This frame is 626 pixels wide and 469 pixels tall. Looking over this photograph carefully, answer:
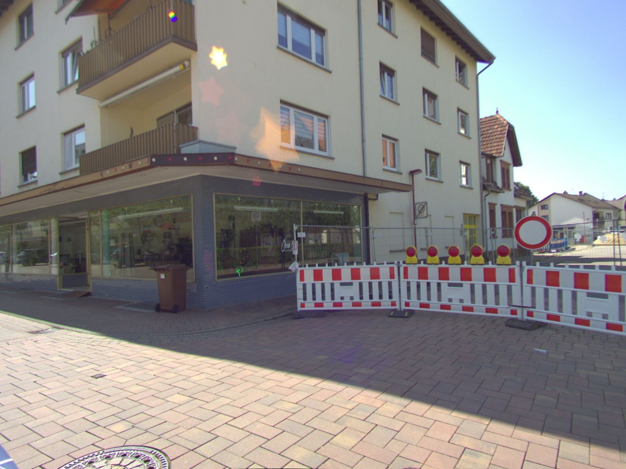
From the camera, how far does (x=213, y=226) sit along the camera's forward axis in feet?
30.0

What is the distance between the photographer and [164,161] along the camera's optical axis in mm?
7739

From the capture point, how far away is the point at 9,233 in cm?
1586

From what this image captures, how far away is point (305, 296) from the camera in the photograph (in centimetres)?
1059

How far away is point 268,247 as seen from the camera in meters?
14.9

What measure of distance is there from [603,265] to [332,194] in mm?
14848

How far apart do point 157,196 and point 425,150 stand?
42.7 feet

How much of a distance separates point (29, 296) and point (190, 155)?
935cm

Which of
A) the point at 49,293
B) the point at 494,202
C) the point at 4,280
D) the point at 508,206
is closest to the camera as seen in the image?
the point at 49,293

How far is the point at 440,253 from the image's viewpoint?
19.3 m

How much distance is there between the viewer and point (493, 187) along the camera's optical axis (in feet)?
82.5

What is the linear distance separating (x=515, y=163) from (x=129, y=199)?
27631 mm

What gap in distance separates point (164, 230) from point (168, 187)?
24.8 feet

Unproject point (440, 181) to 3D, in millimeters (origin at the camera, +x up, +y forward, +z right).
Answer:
(2509, 19667, 6221)

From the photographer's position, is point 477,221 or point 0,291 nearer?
point 0,291

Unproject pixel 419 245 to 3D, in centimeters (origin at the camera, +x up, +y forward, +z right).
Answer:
(-46, 1764, 466)

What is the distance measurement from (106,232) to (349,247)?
27.1 feet

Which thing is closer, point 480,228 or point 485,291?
point 485,291

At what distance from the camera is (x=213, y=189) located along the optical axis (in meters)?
9.28

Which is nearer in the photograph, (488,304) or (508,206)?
(488,304)

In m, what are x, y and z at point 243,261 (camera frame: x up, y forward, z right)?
(-1.03, 15.20, -2.76)

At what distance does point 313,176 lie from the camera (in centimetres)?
1001

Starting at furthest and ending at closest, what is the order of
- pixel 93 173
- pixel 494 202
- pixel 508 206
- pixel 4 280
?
pixel 508 206, pixel 494 202, pixel 4 280, pixel 93 173
